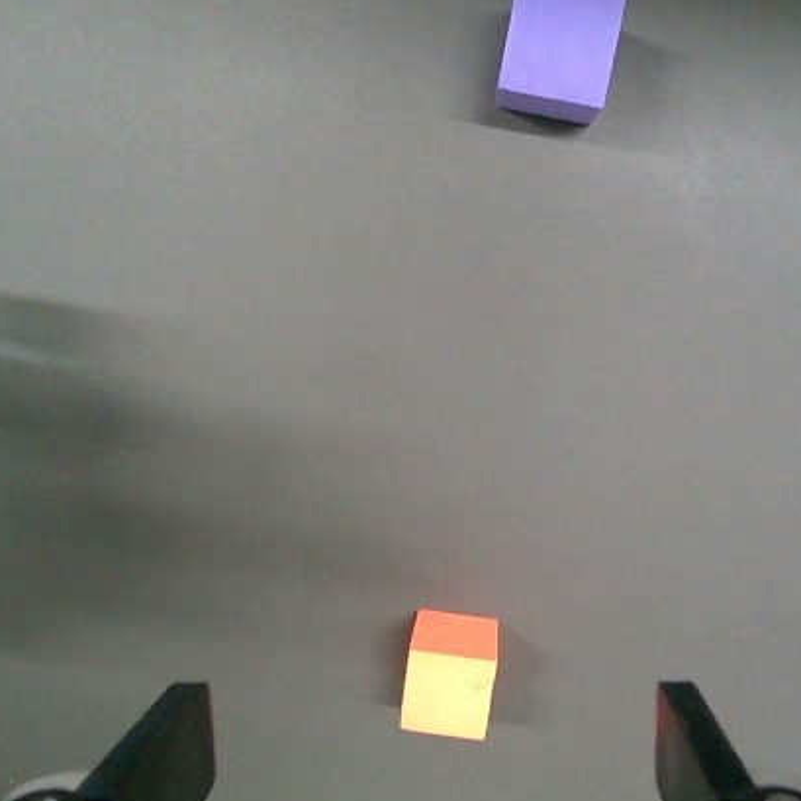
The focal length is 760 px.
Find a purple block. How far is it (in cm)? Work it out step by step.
Pixel: (566, 26)
Edges: (508, 40), (611, 60)
Span in pixels = √((611 - 508)² + (60 - 40)²) = 105 px
Actual span ≈ 5.9 cm
Depth = focal length · actual span / span in pixels = 760 · 5.9 / 105 = 42.7 cm
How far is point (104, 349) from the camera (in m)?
0.53
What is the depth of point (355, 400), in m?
0.53
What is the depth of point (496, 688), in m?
0.58
